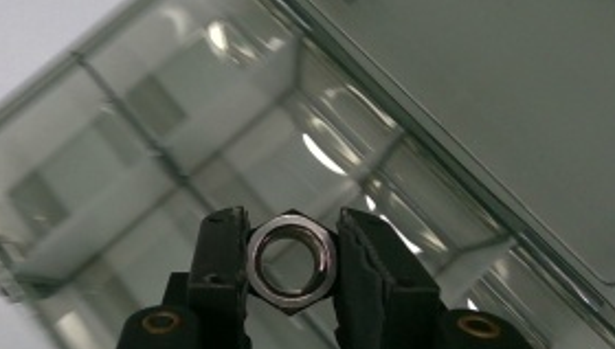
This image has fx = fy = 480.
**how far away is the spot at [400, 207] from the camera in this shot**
Maybe 193 millimetres.

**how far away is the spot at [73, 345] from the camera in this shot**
Maybe 173 millimetres.

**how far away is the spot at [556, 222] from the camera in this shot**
Maybe 193 millimetres.

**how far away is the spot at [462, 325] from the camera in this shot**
Maybe 70 millimetres.

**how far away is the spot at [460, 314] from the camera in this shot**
Maybe 73 millimetres.

